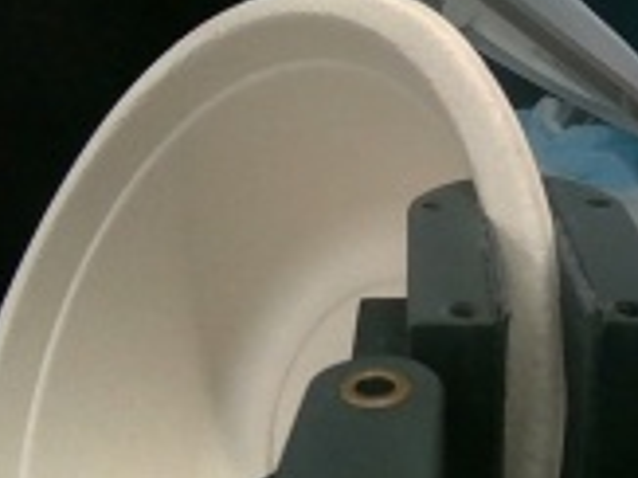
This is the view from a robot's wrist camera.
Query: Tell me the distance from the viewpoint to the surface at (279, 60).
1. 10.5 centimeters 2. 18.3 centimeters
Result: 2
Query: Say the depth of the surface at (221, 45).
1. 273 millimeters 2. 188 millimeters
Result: 2
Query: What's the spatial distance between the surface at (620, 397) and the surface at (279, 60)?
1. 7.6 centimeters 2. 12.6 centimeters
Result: 2
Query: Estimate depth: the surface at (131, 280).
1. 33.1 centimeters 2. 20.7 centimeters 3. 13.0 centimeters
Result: 2
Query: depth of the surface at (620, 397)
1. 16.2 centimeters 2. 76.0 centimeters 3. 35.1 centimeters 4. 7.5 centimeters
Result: 4
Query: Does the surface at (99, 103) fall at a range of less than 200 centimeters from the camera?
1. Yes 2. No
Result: 1
